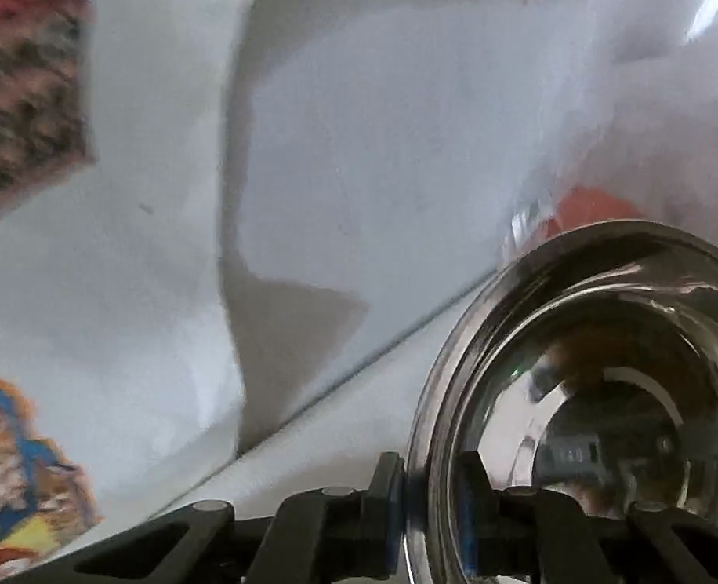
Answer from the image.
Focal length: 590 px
* **the surface at 240,239 camera distance:** 15.7 cm
* **the surface at 578,572 camera distance:** 6.8 cm
* **the surface at 679,374 camera distance:** 17.5 cm
